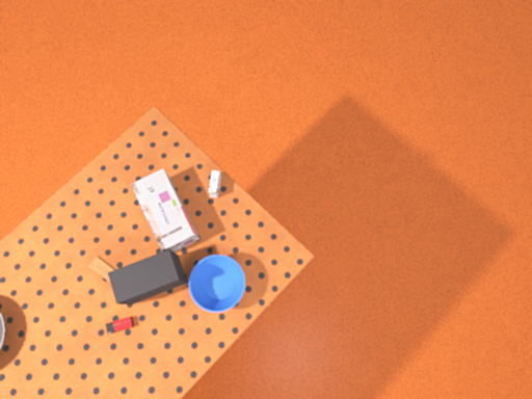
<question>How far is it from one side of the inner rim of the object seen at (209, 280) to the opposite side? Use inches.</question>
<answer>4.5</answer>
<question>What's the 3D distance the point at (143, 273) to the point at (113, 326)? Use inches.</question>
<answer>6.0</answer>
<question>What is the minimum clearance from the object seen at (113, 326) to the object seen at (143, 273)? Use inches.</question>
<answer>1.0</answer>
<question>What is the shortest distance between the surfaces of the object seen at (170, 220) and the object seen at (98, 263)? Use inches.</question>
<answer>4.6</answer>
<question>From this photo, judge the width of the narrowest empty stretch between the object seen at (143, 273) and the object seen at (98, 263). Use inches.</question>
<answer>0.4</answer>
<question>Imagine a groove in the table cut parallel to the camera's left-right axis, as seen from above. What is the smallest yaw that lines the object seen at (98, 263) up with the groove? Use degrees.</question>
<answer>35</answer>
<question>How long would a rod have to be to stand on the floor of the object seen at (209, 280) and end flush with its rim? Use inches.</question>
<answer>1.8</answer>
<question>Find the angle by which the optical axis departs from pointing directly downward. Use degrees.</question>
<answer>15</answer>
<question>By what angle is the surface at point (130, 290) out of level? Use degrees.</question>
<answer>1</answer>
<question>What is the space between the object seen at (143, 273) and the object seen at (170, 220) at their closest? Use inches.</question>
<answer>0.3</answer>
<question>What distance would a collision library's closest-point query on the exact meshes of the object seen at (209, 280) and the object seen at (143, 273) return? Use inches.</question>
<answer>0.5</answer>
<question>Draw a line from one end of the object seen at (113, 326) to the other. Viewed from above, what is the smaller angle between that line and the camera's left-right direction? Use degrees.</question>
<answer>16</answer>
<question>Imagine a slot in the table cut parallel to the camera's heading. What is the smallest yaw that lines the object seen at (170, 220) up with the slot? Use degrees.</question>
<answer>25</answer>
